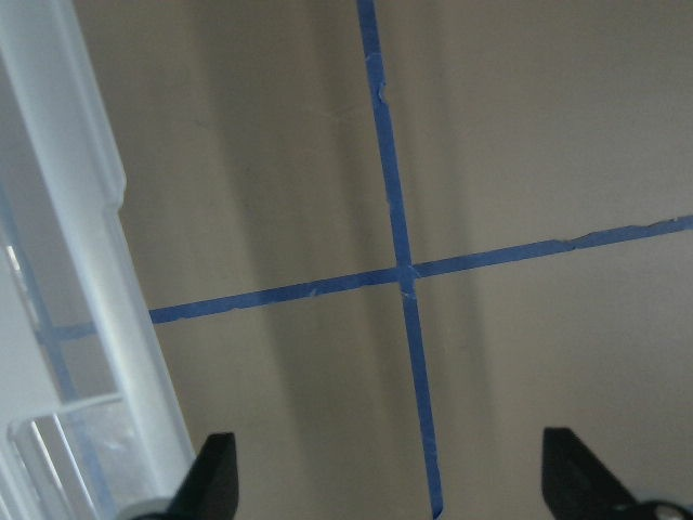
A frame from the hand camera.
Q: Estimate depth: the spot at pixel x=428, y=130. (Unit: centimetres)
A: Close to 31.0 centimetres.
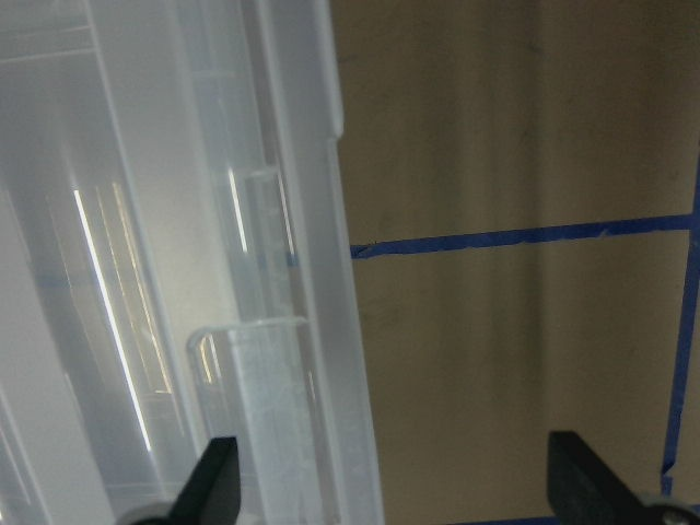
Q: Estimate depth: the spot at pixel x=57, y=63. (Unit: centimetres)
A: Close to 29.2 centimetres.
